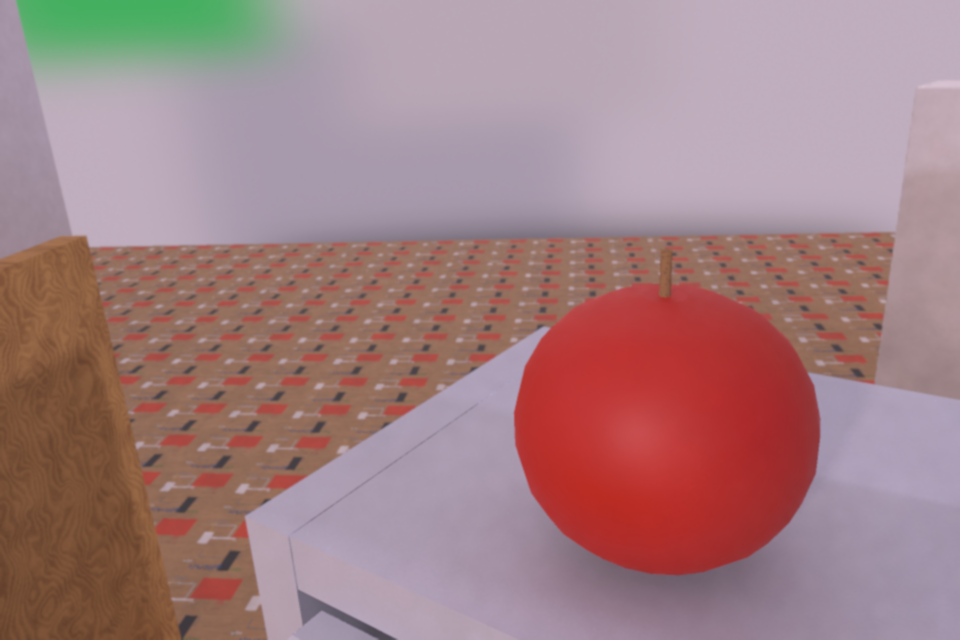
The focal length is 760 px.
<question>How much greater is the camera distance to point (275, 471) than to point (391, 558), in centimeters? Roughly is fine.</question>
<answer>Something like 207 centimetres.</answer>
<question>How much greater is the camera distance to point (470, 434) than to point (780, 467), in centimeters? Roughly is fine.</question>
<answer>Something like 9 centimetres.</answer>
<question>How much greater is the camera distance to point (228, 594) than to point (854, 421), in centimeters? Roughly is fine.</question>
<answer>Something like 151 centimetres.</answer>
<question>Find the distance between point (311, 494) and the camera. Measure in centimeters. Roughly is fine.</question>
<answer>Estimated at 21 centimetres.</answer>
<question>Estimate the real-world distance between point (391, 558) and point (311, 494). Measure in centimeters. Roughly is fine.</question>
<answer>roughly 4 centimetres</answer>
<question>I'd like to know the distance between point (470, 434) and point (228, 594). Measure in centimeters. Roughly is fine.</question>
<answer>My estimate is 172 centimetres.</answer>
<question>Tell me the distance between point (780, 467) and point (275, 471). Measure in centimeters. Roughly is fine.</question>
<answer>225 centimetres</answer>
